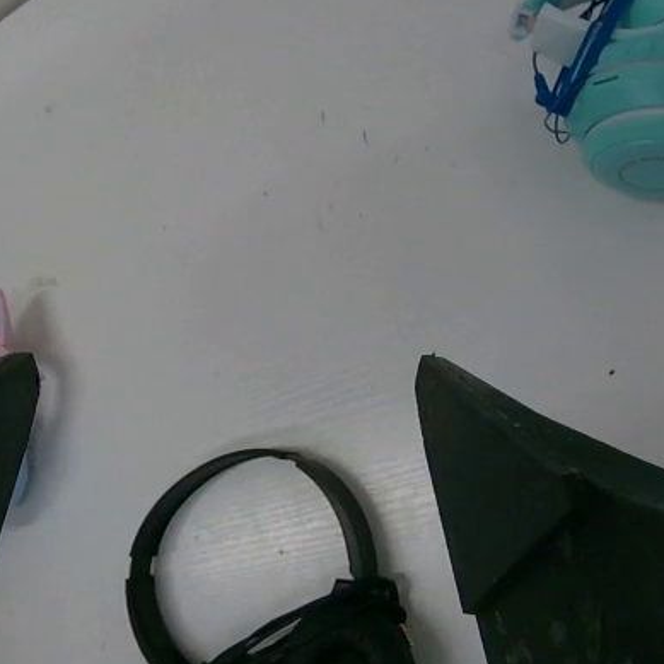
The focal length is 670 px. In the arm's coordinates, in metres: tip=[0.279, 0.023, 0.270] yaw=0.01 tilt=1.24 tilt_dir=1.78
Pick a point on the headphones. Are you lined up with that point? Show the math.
Headphones: pixel (345, 647)
Spot straight below the gripper: (479, 450)
Error right in the image ≈ -0.067 m
Error up in the image ≈ -0.097 m
Image right, in the arm's axes = (cos(yaw), sin(yaw)) = (cos(0.01), sin(0.01)) = (1.000, 0.010)
Image up, in the arm's axes = (-sin(yaw), cos(yaw)) = (-0.010, 1.000)
Move = error right × image right + error up × image up = -0.067 × (1.000, 0.010) + (-0.097) × (-0.010, 1.000) = (-0.066, -0.098) m
New position = tip + move = (0.279, 0.023) + (-0.066, -0.098) = (0.213, -0.075) m
Length of the move = √((-0.066)² + (-0.098)²) = 0.118 m
Lined up (within 0.02 m)? 0.118 ≥ 0.02, so no
